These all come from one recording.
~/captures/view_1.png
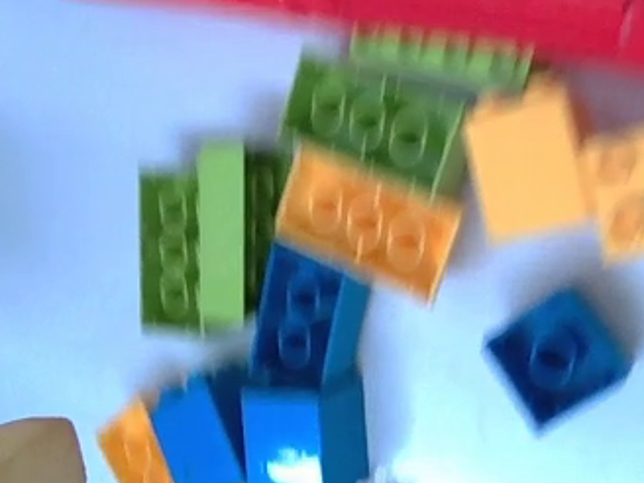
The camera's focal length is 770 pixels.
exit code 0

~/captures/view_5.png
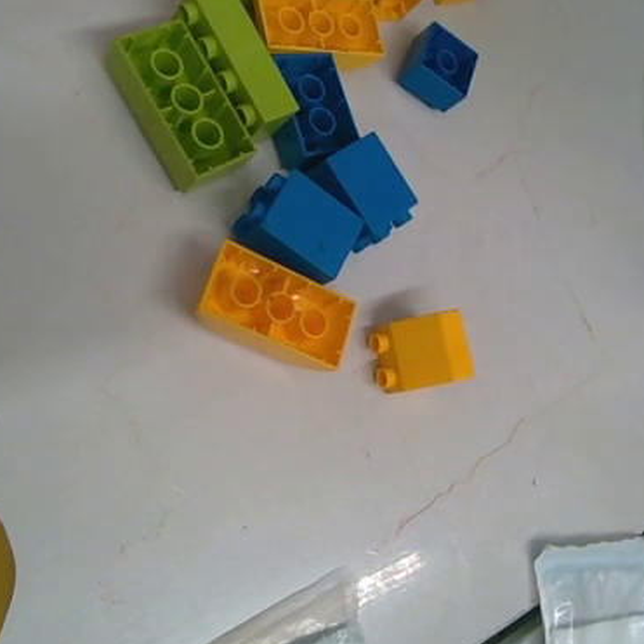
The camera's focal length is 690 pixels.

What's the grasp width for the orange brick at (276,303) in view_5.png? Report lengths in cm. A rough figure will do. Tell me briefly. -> The orange brick at (276,303) in view_5.png: about 3 cm.
